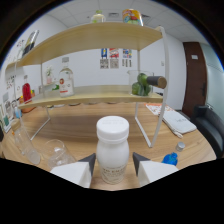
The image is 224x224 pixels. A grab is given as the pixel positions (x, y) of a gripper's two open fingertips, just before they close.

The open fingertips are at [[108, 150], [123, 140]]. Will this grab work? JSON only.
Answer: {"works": false, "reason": "too_narrow"}

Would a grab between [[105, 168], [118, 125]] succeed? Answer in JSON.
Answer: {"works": true}

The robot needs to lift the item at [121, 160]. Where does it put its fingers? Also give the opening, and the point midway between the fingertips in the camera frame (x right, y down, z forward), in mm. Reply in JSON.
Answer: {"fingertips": [[89, 144], [136, 144]], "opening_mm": 61, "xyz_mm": [1, 41, 106]}

